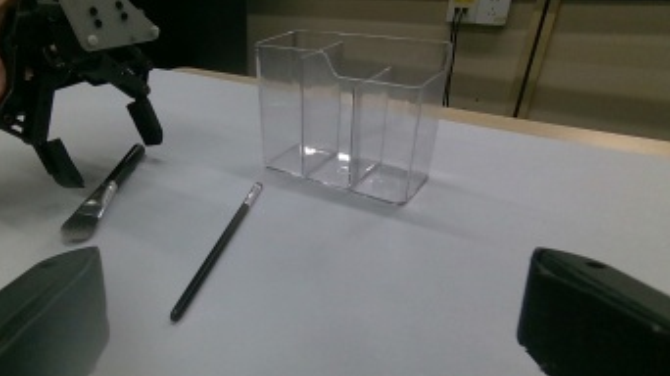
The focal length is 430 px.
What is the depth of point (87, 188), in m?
0.35
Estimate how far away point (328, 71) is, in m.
0.28
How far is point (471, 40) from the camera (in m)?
1.33
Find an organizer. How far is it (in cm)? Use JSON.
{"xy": [351, 85], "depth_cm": 27.7}
